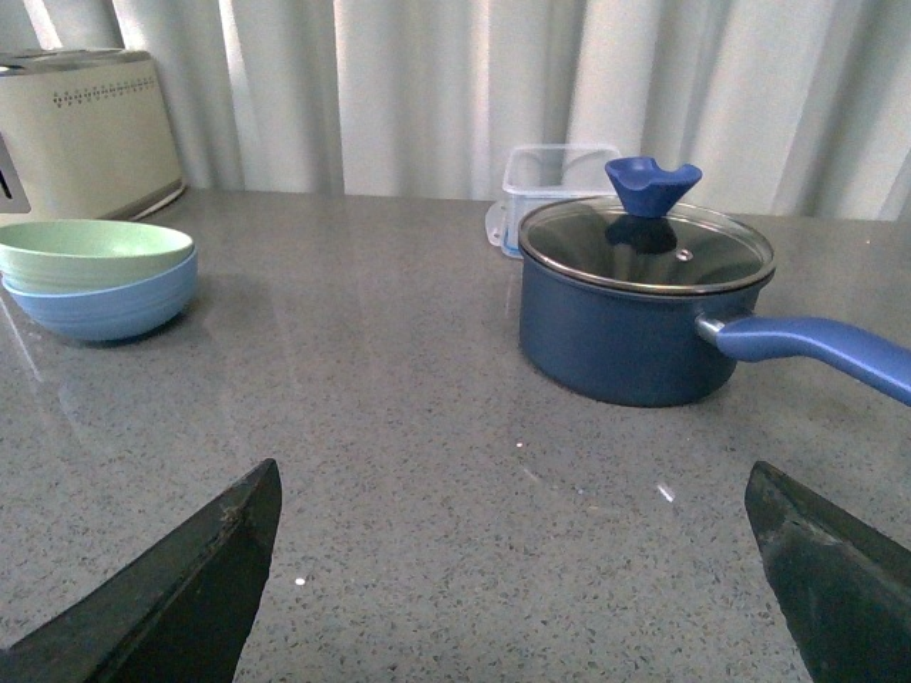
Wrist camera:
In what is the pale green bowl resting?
In a blue bowl.
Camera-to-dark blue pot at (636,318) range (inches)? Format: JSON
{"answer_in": 13.3}
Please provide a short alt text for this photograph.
A covered dark blue pot and two nested bowls stand on a speckled grey surface before a pale curtain.
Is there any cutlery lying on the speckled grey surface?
No, there is none.
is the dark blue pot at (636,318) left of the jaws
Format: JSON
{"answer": false}
